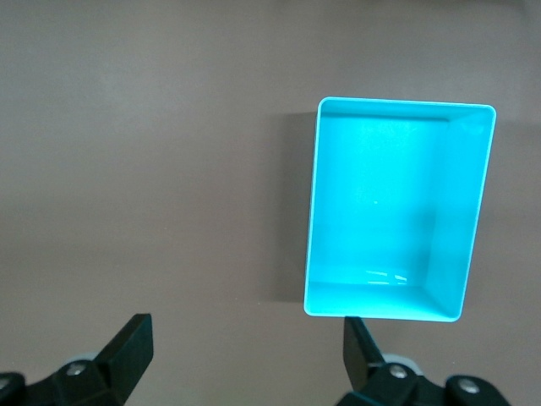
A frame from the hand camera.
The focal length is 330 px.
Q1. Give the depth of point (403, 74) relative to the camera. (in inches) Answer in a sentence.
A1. I'd say 20.8 inches.

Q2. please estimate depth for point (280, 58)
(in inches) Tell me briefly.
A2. Roughly 20.7 inches from the viewpoint.

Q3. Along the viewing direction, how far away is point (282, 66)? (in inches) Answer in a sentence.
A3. The depth is 20.8 inches.

